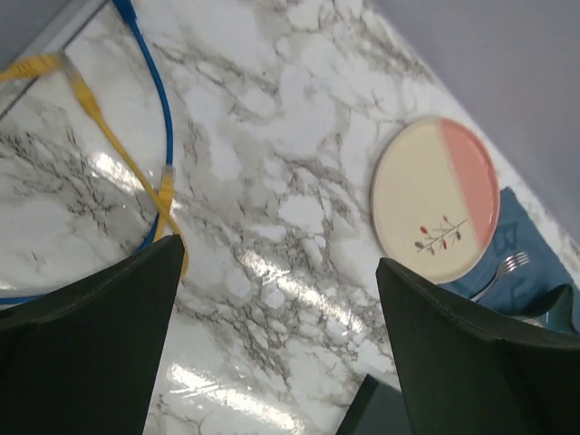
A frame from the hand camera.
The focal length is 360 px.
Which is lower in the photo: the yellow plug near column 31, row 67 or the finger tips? The finger tips
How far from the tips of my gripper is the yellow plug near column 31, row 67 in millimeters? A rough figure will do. Roughly 280 millimetres
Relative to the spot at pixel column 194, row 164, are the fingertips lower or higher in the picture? Lower
